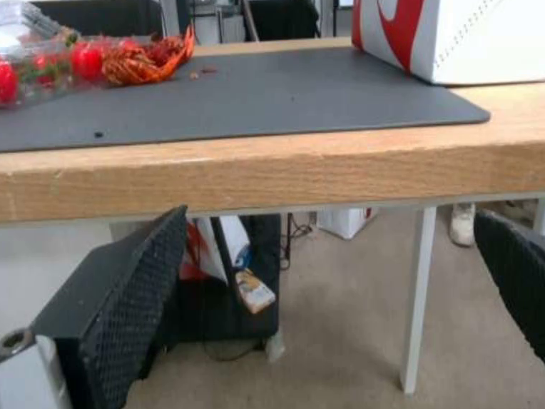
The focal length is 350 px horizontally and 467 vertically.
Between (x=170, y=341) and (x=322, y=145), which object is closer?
(x=322, y=145)

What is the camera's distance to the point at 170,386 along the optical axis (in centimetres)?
107.0

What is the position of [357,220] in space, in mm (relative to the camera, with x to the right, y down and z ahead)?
(424, 61, 1671)

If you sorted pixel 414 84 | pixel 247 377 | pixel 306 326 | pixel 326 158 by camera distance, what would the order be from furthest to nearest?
pixel 306 326 > pixel 247 377 > pixel 414 84 > pixel 326 158

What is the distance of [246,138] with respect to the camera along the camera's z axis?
0.19m

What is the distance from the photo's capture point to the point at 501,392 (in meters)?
0.95

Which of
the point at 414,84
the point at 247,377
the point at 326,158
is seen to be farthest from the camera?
the point at 247,377

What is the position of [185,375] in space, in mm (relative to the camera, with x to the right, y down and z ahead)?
(-268, 400, 1096)

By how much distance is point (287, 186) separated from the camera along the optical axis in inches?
6.79

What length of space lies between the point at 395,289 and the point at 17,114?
51.08 inches

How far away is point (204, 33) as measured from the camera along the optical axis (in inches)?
69.62

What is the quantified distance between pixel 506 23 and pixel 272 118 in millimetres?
190

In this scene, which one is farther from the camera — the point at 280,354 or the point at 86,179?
the point at 280,354

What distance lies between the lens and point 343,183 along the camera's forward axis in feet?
0.56

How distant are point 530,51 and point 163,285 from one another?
0.969 ft

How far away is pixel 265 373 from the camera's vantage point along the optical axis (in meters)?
1.08

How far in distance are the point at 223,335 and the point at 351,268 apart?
616 mm

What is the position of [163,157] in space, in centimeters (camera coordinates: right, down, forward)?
(-5.4, -1.8, 17.8)

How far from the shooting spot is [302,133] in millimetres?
191

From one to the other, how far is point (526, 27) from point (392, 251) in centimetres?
136.0

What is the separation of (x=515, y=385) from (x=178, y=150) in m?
1.18

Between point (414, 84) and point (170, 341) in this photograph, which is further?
point (170, 341)

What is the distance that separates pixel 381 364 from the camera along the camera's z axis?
1.07 m
